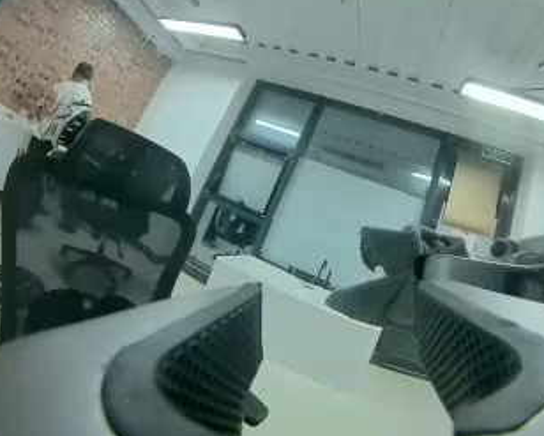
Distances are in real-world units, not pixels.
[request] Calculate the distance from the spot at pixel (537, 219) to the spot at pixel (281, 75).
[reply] 3.44 meters
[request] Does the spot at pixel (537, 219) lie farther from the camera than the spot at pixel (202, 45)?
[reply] no
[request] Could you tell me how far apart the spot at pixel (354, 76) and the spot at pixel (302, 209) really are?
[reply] 1.66 meters
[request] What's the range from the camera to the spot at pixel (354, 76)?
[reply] 2.62 meters
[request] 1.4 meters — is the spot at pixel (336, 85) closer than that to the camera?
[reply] no
